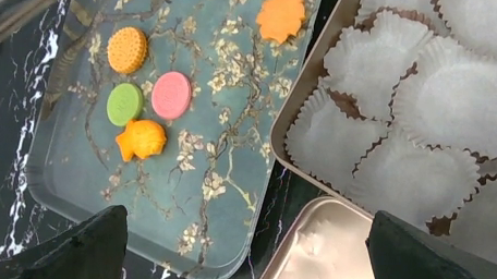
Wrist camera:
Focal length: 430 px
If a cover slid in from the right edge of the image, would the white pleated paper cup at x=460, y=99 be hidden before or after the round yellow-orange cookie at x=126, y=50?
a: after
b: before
b
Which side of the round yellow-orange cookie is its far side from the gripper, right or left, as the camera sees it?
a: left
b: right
a
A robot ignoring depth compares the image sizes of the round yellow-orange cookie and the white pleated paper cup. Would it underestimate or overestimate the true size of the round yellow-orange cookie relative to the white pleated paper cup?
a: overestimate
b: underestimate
b
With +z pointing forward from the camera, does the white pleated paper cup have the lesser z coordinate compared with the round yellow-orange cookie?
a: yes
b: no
a
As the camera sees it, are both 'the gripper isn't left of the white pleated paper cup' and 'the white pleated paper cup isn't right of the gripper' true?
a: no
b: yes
a
